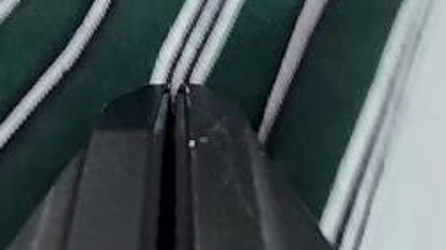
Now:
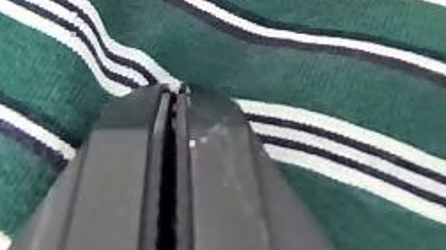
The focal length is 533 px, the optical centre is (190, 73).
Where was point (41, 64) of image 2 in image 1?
moved
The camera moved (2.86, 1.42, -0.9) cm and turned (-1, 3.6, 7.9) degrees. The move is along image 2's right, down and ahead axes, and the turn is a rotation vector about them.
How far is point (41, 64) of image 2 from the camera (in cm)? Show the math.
Same point in image 1: it moved, so can't triangulate
Estimated depth ≈ 9.3 cm
